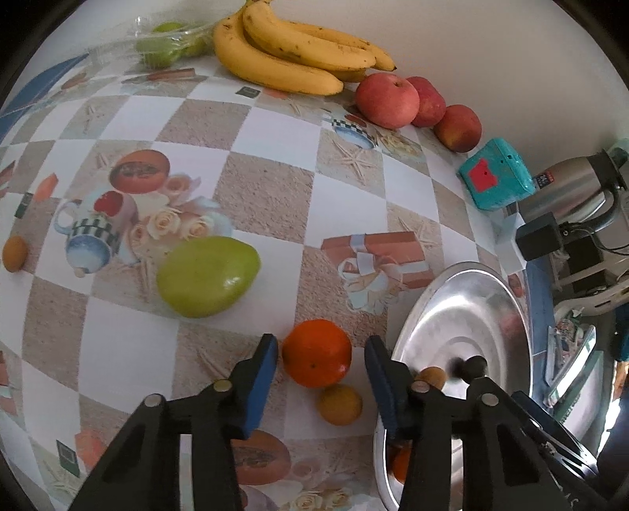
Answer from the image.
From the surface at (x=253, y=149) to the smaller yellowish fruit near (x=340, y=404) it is 0.182 meters.
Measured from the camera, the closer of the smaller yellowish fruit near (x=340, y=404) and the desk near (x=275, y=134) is the smaller yellowish fruit.
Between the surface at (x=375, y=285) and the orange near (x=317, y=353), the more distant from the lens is the surface at (x=375, y=285).
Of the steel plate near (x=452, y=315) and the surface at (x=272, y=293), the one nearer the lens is the surface at (x=272, y=293).
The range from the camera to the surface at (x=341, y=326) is 0.152 meters.
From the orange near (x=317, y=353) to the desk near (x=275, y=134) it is 0.170 meters.
